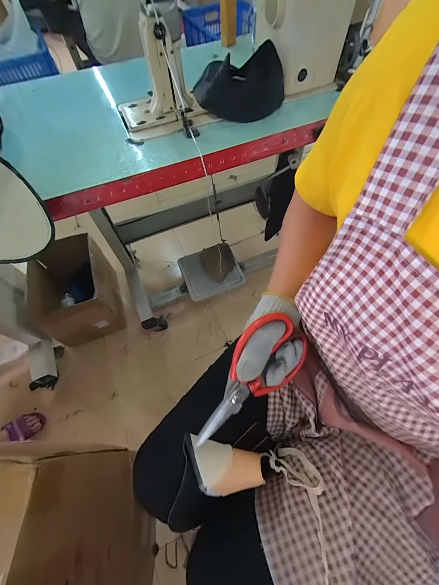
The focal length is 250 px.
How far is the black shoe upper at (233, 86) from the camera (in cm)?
55.1
